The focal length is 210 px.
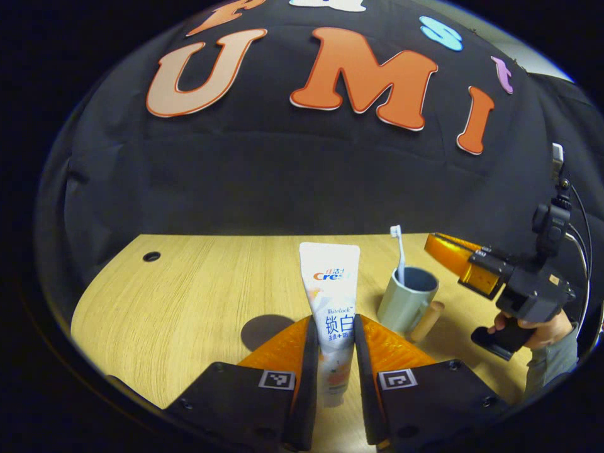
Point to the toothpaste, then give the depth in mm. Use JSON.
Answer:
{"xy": [329, 296], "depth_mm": 120}

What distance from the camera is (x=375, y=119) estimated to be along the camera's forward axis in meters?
0.429

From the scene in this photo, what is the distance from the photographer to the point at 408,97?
0.381m

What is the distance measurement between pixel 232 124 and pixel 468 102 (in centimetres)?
72.5

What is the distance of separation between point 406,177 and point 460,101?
37.9 centimetres

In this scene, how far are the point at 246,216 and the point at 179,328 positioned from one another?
38.4 centimetres

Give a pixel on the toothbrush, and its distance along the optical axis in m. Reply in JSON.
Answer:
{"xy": [401, 270], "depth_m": 0.302}

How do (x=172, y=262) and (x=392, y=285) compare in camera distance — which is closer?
(x=392, y=285)

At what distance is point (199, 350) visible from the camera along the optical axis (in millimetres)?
235

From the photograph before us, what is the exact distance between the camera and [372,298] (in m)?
0.394

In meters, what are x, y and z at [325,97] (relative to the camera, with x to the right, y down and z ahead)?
(0.041, -0.348, 0.386)

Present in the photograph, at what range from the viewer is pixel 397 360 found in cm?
6.9

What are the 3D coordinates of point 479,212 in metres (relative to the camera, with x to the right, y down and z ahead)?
(0.712, -0.074, 0.584)

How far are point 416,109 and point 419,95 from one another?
55 millimetres

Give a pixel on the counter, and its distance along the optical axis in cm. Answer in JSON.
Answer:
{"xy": [184, 296], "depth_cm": 35.4}

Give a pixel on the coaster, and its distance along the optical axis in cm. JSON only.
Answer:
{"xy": [265, 328], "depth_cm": 30.5}

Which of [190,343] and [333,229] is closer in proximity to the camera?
[190,343]

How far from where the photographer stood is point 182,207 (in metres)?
0.521

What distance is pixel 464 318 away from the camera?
29.8 centimetres

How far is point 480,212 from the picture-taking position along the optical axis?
0.583 meters

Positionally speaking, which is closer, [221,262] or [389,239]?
[221,262]

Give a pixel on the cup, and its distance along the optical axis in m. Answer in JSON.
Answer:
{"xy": [408, 301], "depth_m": 0.272}
